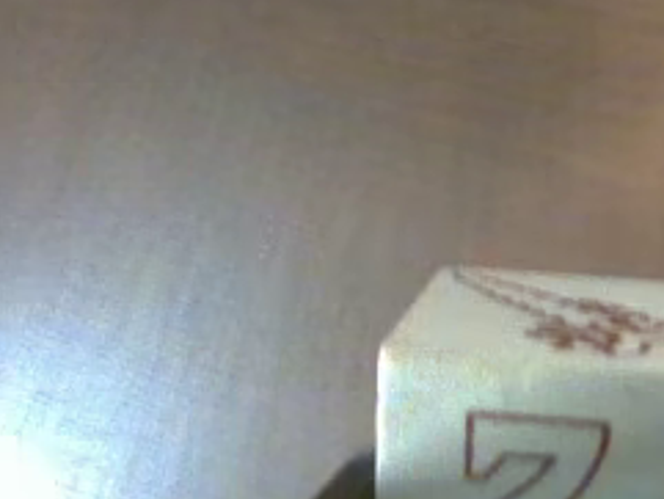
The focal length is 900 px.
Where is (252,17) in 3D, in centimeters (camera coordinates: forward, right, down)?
(17.0, -1.4, -4.3)

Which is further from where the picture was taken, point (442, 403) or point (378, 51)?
point (378, 51)

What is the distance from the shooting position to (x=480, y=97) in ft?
0.500

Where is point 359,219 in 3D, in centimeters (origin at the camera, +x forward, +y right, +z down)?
(16.6, 0.6, -0.6)

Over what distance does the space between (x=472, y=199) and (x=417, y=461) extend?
3.14 inches

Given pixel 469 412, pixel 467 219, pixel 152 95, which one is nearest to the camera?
pixel 469 412

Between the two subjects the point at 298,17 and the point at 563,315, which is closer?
the point at 563,315

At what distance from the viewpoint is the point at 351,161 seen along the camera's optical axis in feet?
0.542

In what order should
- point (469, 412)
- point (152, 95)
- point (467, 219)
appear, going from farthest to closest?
point (152, 95)
point (467, 219)
point (469, 412)

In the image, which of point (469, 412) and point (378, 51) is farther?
point (378, 51)

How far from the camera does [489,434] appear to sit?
0.080m

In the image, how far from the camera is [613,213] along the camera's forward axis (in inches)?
5.70

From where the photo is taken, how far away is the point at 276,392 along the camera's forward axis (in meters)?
0.178

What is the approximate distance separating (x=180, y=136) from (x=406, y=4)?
52mm

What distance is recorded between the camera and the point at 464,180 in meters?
0.156

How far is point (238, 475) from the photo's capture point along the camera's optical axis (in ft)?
0.605

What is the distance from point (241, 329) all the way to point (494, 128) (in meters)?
0.063

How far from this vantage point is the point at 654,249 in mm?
142

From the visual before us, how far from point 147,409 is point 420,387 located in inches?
4.71

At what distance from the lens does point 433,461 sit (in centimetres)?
8.2

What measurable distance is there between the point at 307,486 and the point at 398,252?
4.9 centimetres

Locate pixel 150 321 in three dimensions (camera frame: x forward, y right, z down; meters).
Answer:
(0.189, -0.034, 0.014)

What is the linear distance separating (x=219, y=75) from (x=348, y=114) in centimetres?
2.7
